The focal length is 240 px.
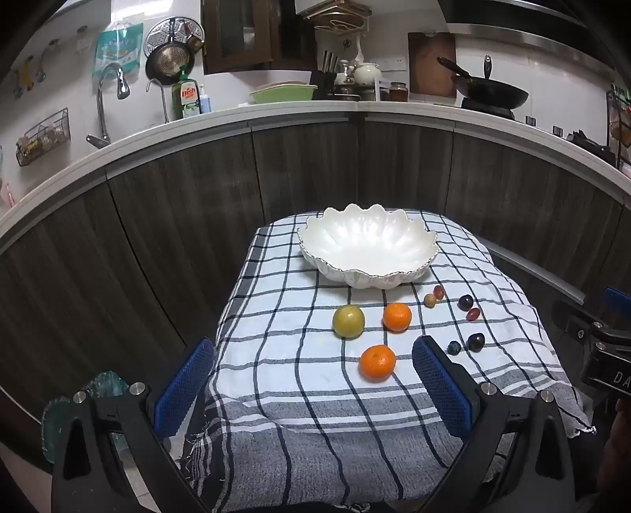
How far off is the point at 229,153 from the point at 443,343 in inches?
25.06

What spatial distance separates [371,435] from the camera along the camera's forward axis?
0.226 meters

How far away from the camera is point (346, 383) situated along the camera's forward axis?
0.284 meters

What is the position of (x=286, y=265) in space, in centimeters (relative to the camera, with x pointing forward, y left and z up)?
(50.9, 5.2, 0.7)

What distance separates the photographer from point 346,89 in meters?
1.099

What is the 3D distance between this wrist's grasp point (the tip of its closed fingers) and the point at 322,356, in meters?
0.213

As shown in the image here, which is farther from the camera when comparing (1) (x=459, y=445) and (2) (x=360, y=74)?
(2) (x=360, y=74)

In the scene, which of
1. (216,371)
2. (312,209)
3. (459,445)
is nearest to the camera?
(459,445)

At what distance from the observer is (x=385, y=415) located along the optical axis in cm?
24.2

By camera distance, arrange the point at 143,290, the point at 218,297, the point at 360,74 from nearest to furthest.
the point at 143,290 → the point at 218,297 → the point at 360,74

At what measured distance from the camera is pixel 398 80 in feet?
3.239

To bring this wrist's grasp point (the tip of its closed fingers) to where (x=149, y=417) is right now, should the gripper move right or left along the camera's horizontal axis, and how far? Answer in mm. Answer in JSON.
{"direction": "left", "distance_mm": 51}

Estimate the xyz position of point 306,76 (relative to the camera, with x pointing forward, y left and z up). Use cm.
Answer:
(108.9, 2.9, 111.8)

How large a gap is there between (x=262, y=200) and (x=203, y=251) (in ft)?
0.755

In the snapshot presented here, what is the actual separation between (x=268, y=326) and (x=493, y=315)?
1.287 ft

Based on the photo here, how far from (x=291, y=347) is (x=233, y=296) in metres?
0.163

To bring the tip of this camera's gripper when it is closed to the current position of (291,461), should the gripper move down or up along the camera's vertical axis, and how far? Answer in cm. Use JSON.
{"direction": "down", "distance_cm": 17.1}

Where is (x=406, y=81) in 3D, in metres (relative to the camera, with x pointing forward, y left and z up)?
(0.959, -0.517, 1.021)

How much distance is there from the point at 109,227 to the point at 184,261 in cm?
23.5

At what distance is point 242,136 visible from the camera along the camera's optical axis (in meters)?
0.564

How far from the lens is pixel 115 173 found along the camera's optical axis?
0.382 metres

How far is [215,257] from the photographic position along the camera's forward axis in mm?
669

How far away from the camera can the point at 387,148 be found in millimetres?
761

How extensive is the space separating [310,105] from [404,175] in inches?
15.61

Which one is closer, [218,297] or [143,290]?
[143,290]

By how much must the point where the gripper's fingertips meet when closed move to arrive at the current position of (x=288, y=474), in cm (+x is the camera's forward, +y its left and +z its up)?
(5.1, 2.4, -17.7)
